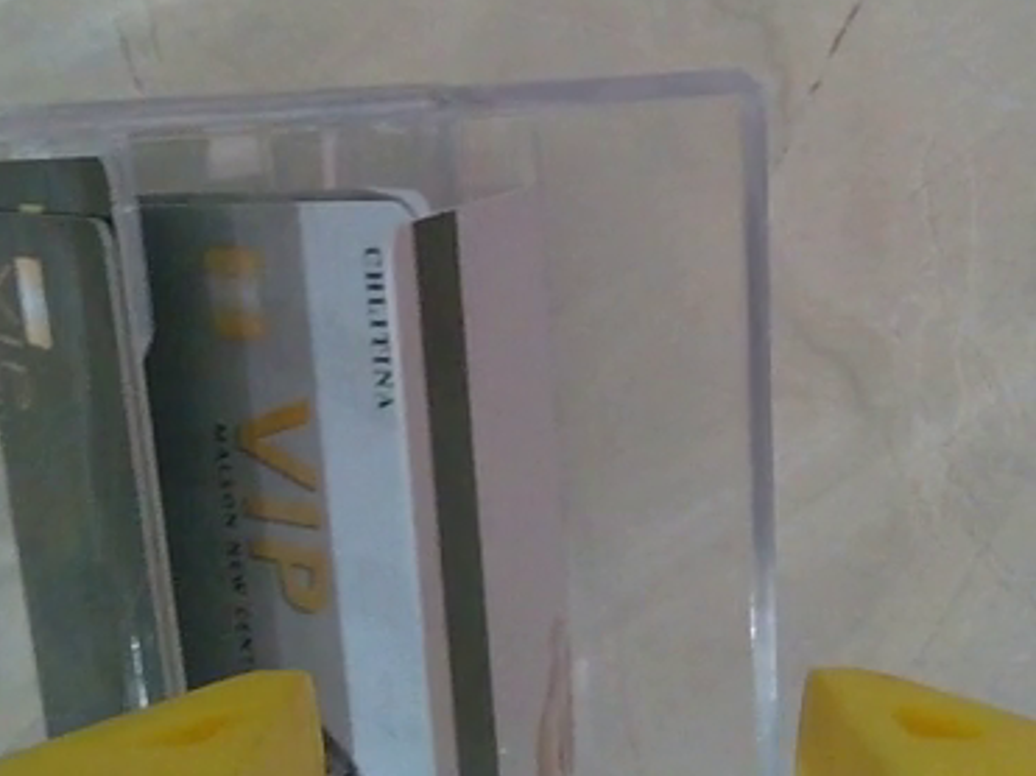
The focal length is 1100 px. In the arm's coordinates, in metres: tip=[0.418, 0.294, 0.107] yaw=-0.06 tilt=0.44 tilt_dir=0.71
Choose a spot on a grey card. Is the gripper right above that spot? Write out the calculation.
Grey card: at (54, 481)
Spot straight below the gripper: (463, 580)
Offset right in the picture: about -0.046 m
Offset up in the picture: about 0.007 m
Picture right, in the arm's axes = (cos(yaw), sin(yaw)) = (cos(-0.06), sin(-0.06)) = (0.998, -0.060)
Picture up, in the arm's axes = (-sin(yaw), cos(yaw)) = (0.060, 0.998)
Move = offset right * picture right + offset up * picture up = -0.046 * (0.998, -0.060) + 0.007 * (0.060, 0.998) = (-0.045, 0.010) m
Goal = tip + move = (0.418, 0.294) + (-0.045, 0.010) = (0.373, 0.304) m
Length of the move = sqrt((-0.045)^2 + 0.010^2) = 0.046 m
Lined up (within 0.02 m)? 0.046 >= 0.02, so no
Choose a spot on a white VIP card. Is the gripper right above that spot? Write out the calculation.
White VIP card: at (308, 481)
Spot straight below the gripper: (463, 580)
Offset right in the picture: about -0.016 m
Offset up in the picture: about 0.011 m
Picture right, in the arm's axes = (cos(yaw), sin(yaw)) = (cos(-0.06), sin(-0.06)) = (0.998, -0.060)
Picture up, in the arm's axes = (-sin(yaw), cos(yaw)) = (0.060, 0.998)
Move = offset right * picture right + offset up * picture up = -0.016 * (0.998, -0.060) + 0.011 * (0.060, 0.998) = (-0.015, 0.012) m
Goal = tip + move = (0.418, 0.294) + (-0.015, 0.012) = (0.403, 0.306) m
Length of the move = sqrt((-0.015)^2 + 0.012^2) = 0.019 m
Lined up (within 0.02 m)? 0.019 < 0.02, so yes
